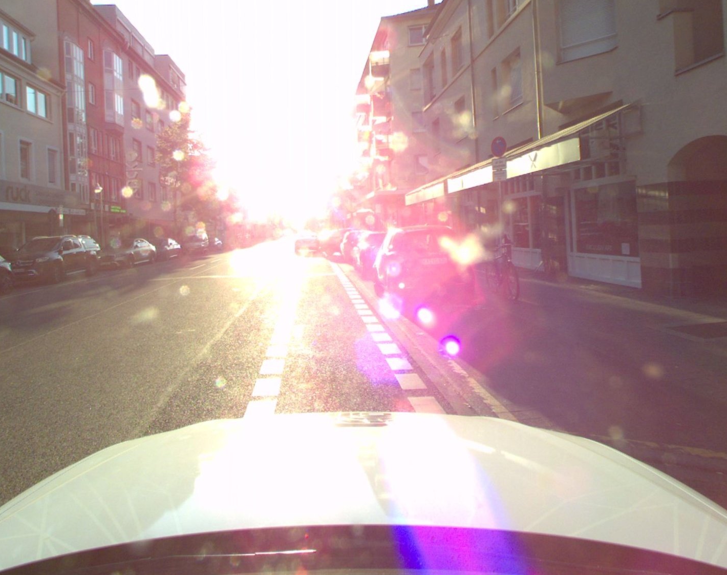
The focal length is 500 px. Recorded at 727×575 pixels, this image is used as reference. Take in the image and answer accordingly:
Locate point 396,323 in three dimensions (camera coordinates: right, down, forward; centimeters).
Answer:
(53, 55, 842)

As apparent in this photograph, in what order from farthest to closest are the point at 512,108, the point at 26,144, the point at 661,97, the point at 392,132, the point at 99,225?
1. the point at 392,132
2. the point at 99,225
3. the point at 26,144
4. the point at 512,108
5. the point at 661,97

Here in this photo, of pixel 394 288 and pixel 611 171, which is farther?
pixel 611 171

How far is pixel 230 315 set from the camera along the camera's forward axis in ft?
30.5

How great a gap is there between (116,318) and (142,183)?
112 ft

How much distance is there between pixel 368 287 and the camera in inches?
521

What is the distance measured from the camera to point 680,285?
9010mm

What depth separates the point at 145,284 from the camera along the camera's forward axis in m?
15.2

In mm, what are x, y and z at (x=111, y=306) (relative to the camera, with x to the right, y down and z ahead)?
(-5431, 375, 10563)

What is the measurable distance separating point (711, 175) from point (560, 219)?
391 centimetres

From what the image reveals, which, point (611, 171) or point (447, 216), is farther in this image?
point (447, 216)

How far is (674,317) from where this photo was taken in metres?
7.61

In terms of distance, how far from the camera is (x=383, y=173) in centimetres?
4177

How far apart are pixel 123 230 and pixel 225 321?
30.7m

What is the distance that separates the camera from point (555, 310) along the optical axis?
8652 mm

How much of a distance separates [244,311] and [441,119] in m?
16.3

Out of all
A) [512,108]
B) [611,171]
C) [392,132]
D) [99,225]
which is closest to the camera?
[611,171]

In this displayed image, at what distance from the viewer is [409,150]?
1371 inches

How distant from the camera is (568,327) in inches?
292

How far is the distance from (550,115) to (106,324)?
36.9 ft

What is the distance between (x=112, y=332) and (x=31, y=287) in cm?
1259

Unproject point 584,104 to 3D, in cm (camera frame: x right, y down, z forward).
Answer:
(497, -408, 1099)

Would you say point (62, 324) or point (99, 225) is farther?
point (99, 225)
